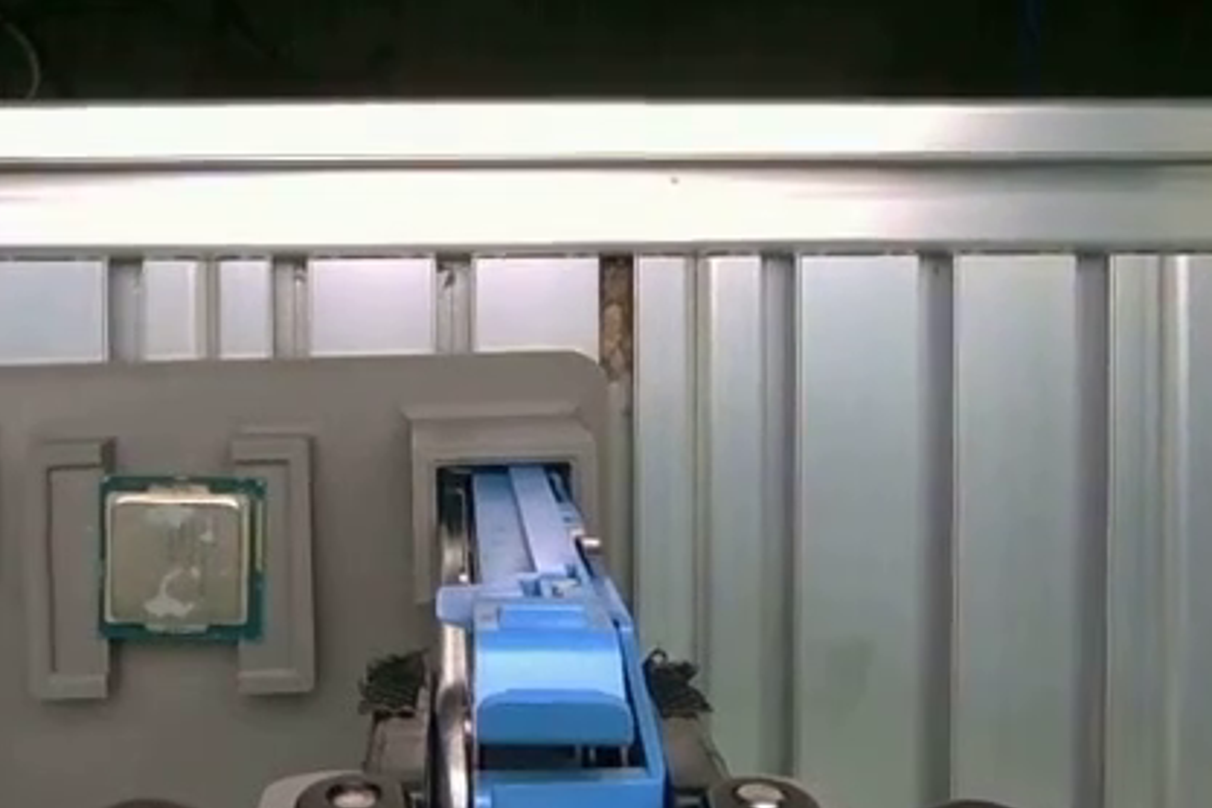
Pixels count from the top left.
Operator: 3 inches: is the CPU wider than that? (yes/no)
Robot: No.
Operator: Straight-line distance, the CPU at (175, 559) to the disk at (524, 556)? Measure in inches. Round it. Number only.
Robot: 4
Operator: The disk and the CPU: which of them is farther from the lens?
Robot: CPU
